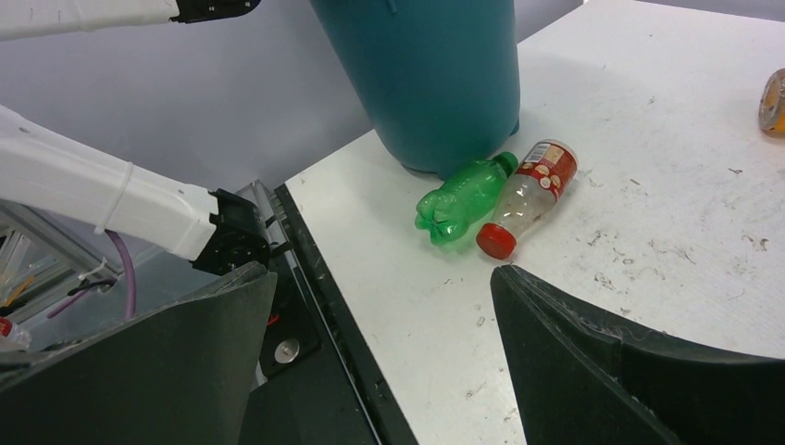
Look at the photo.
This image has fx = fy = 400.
For alignment with the teal bin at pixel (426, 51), the direction of travel is right.
The distance separating the green bottle from the fingertips is 29.9 centimetres.
The teal bin sits 40.5 centimetres from the camera.
